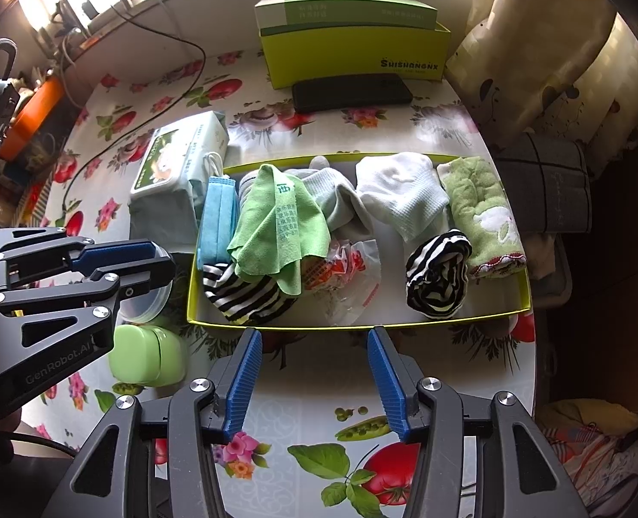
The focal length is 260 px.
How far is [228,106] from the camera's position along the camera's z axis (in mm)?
340

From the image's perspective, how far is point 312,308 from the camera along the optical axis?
21.1 cm

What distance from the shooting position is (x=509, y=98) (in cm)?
29.5

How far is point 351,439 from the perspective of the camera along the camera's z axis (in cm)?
17.5

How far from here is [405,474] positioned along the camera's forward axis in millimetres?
157

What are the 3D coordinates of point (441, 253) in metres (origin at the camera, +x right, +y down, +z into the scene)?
(0.084, -0.004, 0.168)

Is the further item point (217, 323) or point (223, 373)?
point (217, 323)

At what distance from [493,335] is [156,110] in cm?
61.4

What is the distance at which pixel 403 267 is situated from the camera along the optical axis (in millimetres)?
212

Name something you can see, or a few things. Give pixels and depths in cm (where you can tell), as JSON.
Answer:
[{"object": "striped sock", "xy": [245, 296], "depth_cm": 19.6}, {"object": "black phone", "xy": [352, 95], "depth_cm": 30.6}, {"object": "lime box", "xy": [356, 60], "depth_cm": 30.3}, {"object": "shallow yellow-green tray", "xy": [361, 323]}, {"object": "green cloth", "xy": [279, 227], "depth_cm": 17.2}, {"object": "tabletop", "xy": [314, 407], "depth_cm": 18.9}]

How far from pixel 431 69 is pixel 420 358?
40.8 cm

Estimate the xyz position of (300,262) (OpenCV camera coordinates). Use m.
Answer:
(-0.013, 0.002, 0.181)

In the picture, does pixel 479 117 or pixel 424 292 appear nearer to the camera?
pixel 424 292

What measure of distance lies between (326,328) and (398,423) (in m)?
0.109

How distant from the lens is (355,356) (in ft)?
0.659

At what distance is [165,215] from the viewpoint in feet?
0.712

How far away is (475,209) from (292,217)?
0.154 m

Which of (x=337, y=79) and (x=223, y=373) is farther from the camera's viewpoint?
(x=337, y=79)
